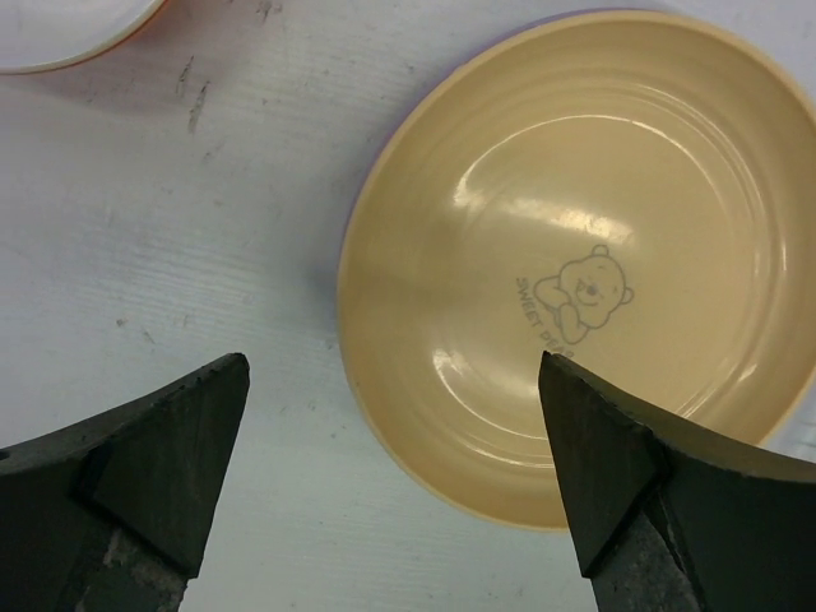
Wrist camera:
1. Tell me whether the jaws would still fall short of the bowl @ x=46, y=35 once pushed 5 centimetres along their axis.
Yes
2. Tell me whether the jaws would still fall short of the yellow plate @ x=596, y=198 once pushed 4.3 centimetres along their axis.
Yes
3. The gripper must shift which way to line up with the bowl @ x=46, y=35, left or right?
left
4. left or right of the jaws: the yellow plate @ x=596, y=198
right
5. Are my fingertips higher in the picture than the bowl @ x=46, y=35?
No
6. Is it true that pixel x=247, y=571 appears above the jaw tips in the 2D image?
No
